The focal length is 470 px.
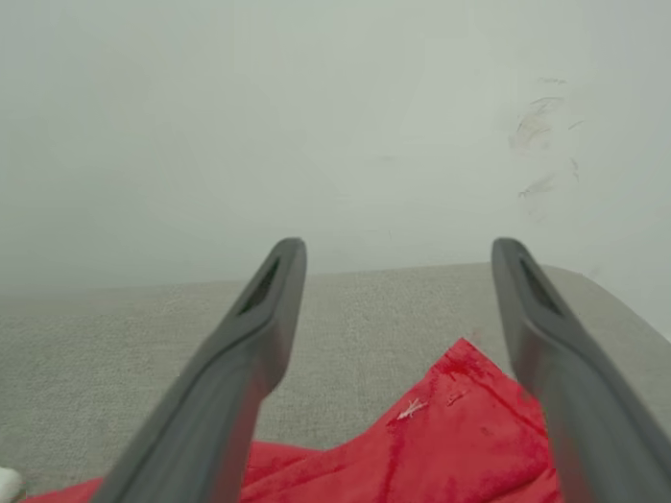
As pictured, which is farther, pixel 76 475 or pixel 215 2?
pixel 215 2

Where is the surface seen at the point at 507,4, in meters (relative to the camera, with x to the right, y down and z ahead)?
(0.200, -0.291, 0.512)

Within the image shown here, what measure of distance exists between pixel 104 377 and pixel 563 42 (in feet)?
1.917

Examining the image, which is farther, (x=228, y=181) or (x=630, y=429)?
(x=228, y=181)

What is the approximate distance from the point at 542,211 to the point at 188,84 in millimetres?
487

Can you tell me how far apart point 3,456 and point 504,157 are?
0.567 metres

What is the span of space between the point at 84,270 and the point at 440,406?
0.526 metres

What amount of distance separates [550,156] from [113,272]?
0.596 metres

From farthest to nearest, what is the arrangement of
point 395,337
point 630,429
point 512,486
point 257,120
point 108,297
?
point 257,120 > point 108,297 > point 395,337 > point 512,486 > point 630,429

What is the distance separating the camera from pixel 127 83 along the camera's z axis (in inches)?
21.36

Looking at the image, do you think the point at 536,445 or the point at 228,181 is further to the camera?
the point at 228,181

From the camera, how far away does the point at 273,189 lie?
23.77 inches

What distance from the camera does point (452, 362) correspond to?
0.313 metres

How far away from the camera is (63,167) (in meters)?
0.581

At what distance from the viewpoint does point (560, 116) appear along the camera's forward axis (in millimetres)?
572

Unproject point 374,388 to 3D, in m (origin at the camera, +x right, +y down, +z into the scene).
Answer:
(0.027, 0.090, 0.313)

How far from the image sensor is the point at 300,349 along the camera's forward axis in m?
0.350

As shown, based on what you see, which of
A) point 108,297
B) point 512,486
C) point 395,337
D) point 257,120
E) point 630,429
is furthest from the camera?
point 257,120

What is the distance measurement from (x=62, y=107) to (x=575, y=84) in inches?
24.18

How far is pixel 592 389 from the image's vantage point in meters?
0.068

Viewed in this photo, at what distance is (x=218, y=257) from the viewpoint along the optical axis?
64.1 cm

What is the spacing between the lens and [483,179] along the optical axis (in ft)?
1.995

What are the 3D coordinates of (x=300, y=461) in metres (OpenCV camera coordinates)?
(-0.017, 0.108, 0.250)
